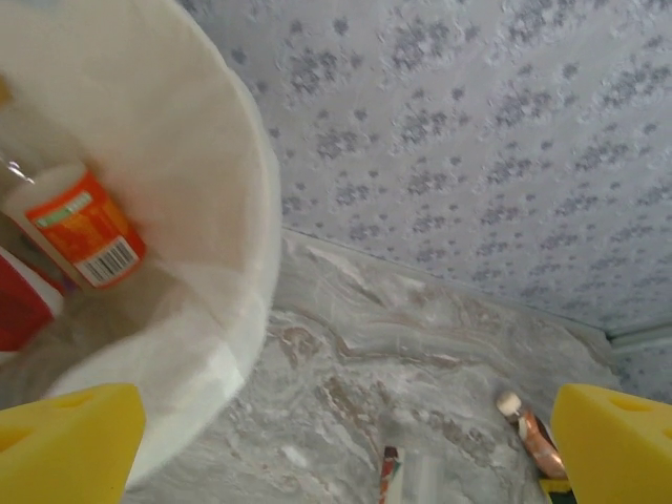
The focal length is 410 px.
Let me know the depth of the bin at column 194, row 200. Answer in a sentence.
The depth is 238 millimeters.
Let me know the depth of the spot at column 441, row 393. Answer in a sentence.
The depth is 564 millimeters.
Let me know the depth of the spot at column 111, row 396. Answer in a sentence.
The depth is 83 millimeters.
